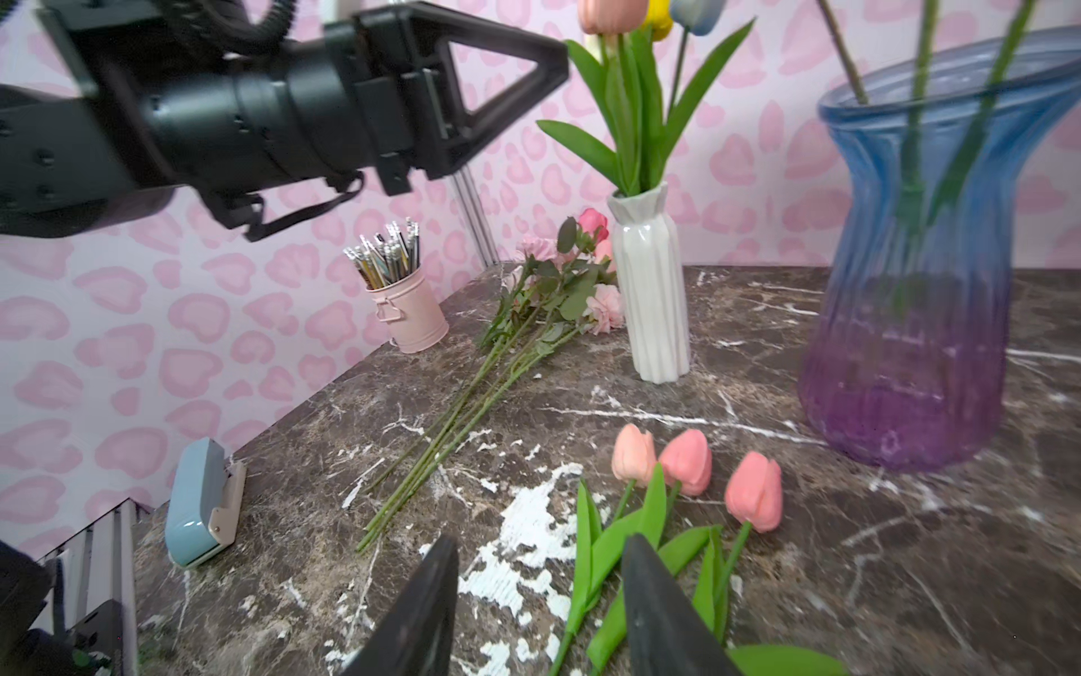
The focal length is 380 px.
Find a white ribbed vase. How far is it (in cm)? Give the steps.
Location: (650, 293)
Edge pixels: (636, 195), (669, 382)
Span in the image = √((669 − 636)² + (382 − 195)²) = 190 px
Real span ≈ 17.8 cm
Depth = focal length × real span / span in the image = 380 × 17.8 / 190 = 35.6 cm
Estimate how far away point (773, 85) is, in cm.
45.0
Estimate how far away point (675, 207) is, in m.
0.596
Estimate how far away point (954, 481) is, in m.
0.244
